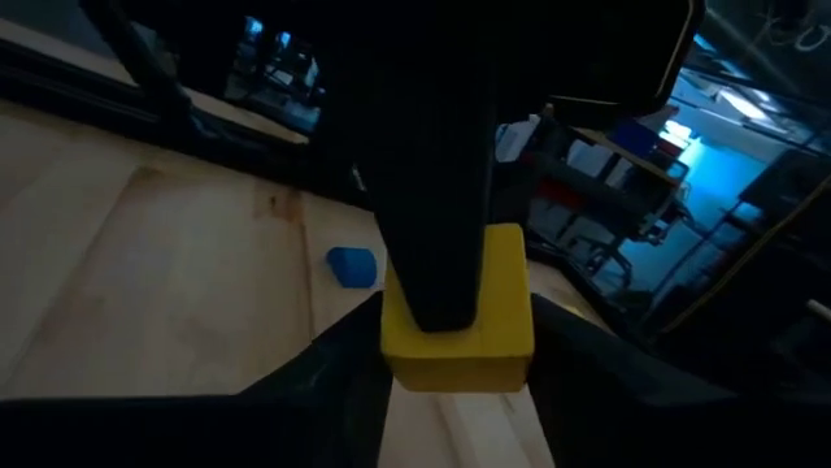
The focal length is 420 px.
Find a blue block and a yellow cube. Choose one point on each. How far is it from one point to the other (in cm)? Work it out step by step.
Blue block: at (351, 260), depth ≈ 34.7 cm
Yellow cube: at (474, 359), depth ≈ 8.2 cm
Difference across the image ≈ 6.7 cm
Depth difference = 34.7 − 8.2 = 26.5 cm
Total distance = √(difference across the image² + depth difference²) = √(6.7² + 26.5²) = 27.3 cm
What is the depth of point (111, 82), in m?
0.395
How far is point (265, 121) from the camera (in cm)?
52.0
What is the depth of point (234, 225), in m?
0.342
